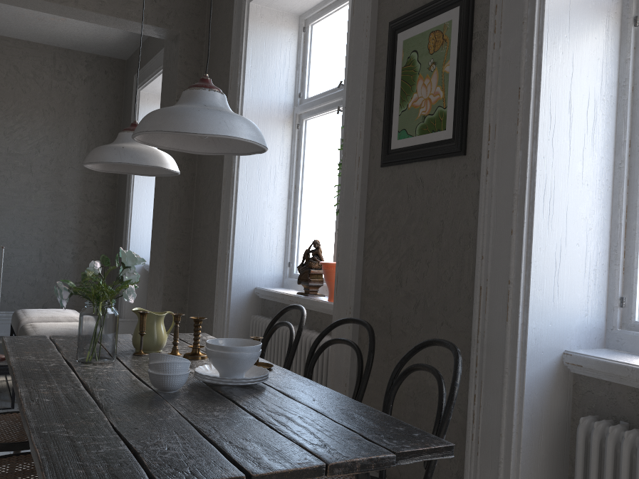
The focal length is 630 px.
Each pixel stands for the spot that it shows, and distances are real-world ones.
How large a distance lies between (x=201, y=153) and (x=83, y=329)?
771mm

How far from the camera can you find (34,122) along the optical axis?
282 inches

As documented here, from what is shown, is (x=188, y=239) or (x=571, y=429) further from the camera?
(x=188, y=239)

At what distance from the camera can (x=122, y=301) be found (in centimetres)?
684

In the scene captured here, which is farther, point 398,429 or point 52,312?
point 52,312

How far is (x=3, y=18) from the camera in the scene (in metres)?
6.41

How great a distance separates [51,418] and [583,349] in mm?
1579

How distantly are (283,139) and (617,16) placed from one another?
2.51 metres

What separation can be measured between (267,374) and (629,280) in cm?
122

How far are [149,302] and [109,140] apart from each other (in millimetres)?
3128

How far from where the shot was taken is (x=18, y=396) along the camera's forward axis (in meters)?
1.77

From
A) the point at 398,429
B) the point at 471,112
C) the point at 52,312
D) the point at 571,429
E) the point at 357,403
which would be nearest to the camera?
the point at 398,429

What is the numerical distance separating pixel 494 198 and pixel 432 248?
0.38 metres

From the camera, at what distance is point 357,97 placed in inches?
111

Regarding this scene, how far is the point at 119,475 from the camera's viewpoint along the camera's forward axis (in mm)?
1212

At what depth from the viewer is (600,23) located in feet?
6.70

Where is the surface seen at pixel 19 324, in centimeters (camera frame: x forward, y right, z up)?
(527, -246, -70)

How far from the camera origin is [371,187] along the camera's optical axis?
2721mm

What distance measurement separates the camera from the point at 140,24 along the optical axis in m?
4.74

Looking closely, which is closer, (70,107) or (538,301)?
(538,301)

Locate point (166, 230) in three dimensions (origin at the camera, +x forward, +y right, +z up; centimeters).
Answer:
(483, -116, 7)

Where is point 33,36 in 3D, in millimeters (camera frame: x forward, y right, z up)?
(6951, -3113, 2209)

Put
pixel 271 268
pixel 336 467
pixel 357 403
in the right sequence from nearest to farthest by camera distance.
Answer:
pixel 336 467, pixel 357 403, pixel 271 268
